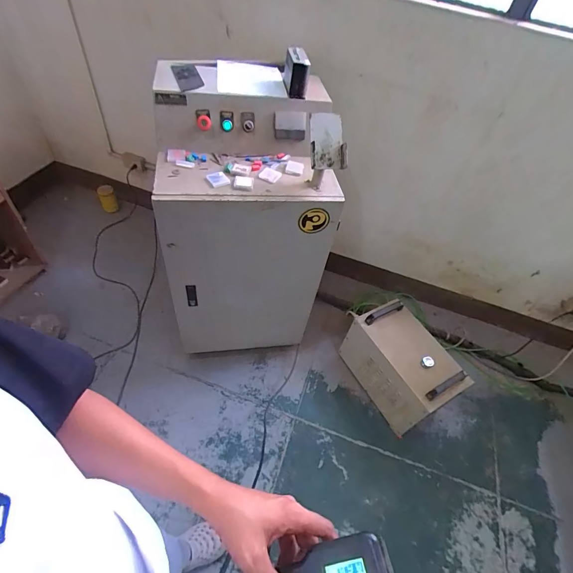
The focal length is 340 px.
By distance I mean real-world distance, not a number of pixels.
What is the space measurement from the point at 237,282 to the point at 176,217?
315mm

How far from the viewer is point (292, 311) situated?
4.477 ft

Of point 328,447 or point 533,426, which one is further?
point 533,426

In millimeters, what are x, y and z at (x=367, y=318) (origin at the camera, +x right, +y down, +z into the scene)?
(359, 139, 1502)

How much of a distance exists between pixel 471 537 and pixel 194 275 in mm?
1458

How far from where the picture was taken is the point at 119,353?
5.263 feet

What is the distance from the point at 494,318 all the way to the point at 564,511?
0.909 metres

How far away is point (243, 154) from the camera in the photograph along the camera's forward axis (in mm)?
1120

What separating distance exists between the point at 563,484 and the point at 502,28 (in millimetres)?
1824

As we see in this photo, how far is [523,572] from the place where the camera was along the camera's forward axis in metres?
1.268

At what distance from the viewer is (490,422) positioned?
1.640m

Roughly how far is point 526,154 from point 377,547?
159.0 centimetres

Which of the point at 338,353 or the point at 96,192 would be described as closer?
the point at 338,353

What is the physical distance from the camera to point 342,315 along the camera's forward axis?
183.2 centimetres

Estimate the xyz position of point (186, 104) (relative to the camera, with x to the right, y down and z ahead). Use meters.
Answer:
(-0.306, -0.554, 1.037)

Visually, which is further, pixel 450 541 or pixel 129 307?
pixel 129 307

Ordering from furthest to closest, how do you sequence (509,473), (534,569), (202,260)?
1. (509,473)
2. (534,569)
3. (202,260)

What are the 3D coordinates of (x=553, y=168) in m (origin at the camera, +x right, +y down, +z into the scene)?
(1.088, -0.481, 1.390)

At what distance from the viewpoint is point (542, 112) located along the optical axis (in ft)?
4.169

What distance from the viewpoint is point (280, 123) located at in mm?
1064

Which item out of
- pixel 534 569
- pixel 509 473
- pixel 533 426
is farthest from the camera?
pixel 533 426

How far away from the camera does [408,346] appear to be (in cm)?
144.5

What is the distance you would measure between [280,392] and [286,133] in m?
1.089
